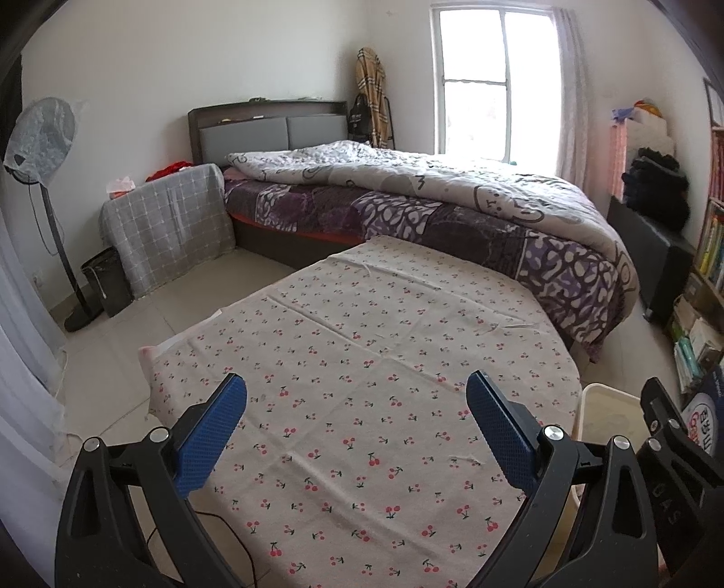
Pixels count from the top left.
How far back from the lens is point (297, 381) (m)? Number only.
0.378
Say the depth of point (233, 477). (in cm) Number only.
25.2
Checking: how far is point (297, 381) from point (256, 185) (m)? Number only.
1.191
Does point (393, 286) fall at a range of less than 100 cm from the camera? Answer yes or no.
yes
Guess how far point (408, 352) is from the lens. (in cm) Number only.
41.7
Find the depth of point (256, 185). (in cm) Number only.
125.3
